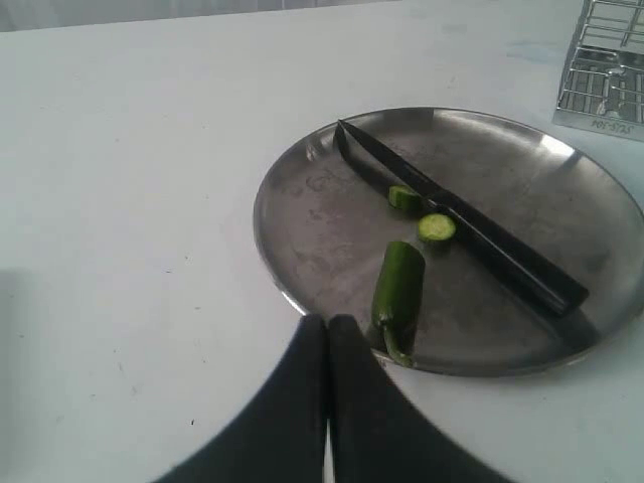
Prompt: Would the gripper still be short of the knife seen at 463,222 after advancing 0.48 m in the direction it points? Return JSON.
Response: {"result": false}

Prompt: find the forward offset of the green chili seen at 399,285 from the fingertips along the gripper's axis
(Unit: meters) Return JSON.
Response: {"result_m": 0.145}

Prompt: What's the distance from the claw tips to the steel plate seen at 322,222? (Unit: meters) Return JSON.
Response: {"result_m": 0.223}

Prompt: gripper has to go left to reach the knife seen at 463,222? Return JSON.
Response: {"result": false}

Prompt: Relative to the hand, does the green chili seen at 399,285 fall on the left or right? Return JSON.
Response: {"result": "right"}

